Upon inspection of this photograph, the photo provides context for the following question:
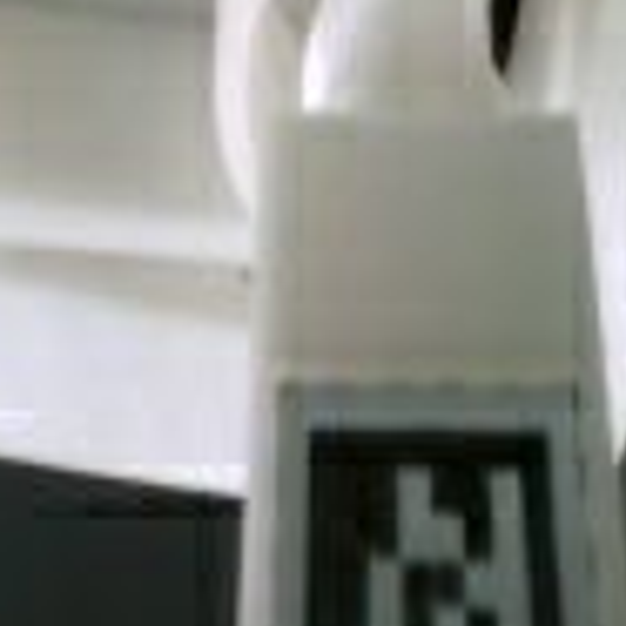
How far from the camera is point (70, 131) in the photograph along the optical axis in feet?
0.478

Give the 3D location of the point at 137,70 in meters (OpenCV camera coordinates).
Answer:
(-0.024, -0.019, 0.152)

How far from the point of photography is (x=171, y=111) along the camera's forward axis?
14.9 centimetres

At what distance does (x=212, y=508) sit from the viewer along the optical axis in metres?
0.206

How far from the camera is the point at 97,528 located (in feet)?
0.683

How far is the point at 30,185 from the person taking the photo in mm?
141

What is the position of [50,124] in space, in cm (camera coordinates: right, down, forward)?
(-3.5, -1.4, 14.6)

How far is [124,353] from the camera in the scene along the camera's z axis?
0.151 meters

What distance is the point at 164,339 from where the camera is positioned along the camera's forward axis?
0.150 m

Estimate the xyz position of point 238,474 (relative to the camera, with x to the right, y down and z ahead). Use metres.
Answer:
(-0.011, 0.014, 0.160)

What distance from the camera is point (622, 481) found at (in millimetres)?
204

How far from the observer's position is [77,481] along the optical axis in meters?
0.203
